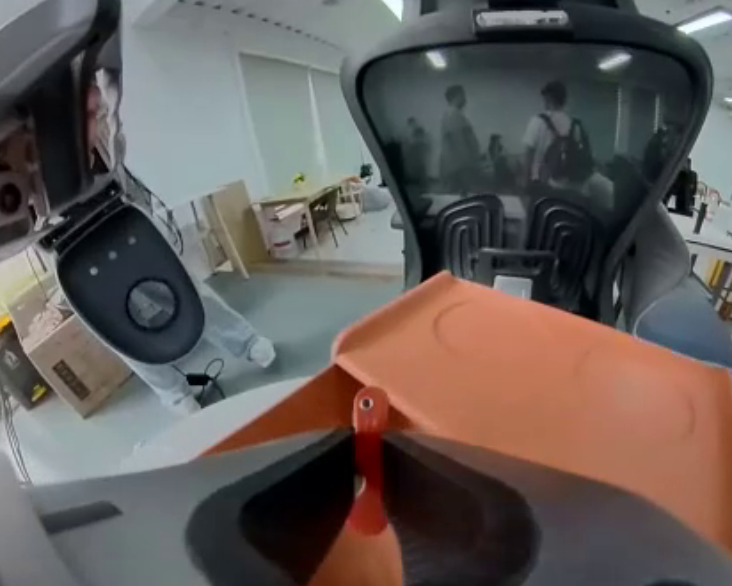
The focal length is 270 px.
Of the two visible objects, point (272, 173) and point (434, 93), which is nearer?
point (434, 93)

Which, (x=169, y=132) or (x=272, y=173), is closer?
(x=169, y=132)

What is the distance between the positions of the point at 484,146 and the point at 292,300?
89.39 inches

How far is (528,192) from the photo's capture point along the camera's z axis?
35.9 cm

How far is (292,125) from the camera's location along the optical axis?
11.027ft

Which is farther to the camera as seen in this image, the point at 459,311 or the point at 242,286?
the point at 242,286

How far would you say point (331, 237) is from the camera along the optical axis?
12.517 ft

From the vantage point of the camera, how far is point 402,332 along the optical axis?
196mm

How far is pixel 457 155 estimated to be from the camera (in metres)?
0.37

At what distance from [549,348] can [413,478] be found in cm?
14.1

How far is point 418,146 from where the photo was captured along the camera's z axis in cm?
38.1

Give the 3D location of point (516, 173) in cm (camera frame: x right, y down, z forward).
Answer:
(21.9, -18.0, 34.6)

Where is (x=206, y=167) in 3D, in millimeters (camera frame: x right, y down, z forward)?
(-1612, -1274, 2387)

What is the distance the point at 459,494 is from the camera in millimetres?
58

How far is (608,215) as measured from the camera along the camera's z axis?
0.31 metres

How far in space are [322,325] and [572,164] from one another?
76.46 inches

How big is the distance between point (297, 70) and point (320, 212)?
2.10m

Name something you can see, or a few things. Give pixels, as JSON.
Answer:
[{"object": "box lid", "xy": [564, 384]}, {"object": "mesh chair", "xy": [532, 116]}]
